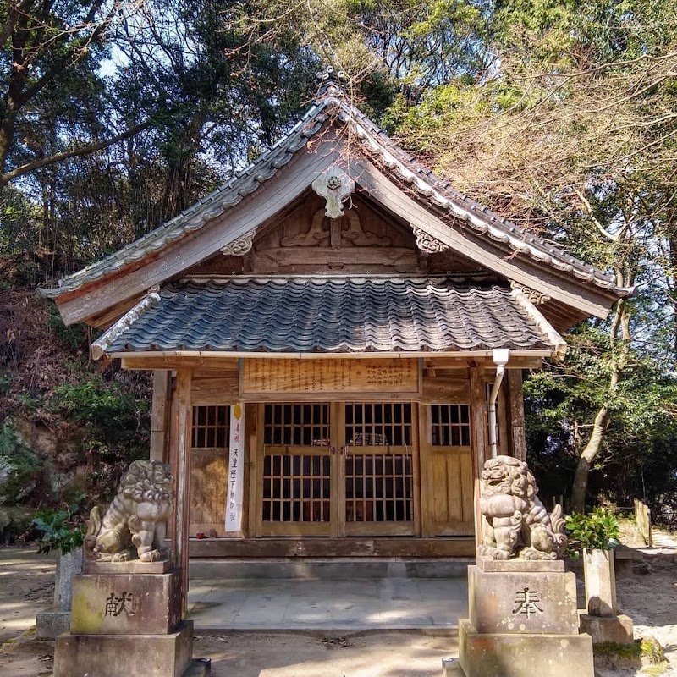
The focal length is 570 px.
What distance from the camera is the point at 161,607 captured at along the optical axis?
15.4 ft

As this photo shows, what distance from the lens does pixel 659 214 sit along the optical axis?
36.9 ft

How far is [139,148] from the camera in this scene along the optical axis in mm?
17328

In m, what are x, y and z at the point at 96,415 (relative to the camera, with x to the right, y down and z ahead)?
(-5.67, 1.82, 13.43)

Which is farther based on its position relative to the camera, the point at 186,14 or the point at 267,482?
the point at 186,14

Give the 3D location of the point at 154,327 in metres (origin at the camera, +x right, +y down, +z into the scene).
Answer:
(-1.85, -0.11, 5.74)

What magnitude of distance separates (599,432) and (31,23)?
16541 mm

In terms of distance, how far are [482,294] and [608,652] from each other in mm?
3840

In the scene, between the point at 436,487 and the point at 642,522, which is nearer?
the point at 436,487

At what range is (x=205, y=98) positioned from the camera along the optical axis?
16.8 meters

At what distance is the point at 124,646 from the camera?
4613mm

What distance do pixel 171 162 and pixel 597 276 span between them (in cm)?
1359

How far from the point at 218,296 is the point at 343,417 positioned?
3.14 metres

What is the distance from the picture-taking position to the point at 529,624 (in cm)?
469

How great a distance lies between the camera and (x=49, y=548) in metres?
5.98

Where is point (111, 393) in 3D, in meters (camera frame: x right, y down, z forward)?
(-5.41, 1.30, 13.62)

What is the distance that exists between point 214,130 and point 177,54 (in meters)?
2.37

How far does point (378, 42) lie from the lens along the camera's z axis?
60.1 feet

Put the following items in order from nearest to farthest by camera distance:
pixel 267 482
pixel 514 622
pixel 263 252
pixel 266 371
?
pixel 514 622
pixel 266 371
pixel 263 252
pixel 267 482

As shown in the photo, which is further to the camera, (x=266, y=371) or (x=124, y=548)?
(x=266, y=371)

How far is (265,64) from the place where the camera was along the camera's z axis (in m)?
17.1

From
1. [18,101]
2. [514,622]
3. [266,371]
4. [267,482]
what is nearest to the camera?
[514,622]

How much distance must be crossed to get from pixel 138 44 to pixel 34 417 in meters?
11.2
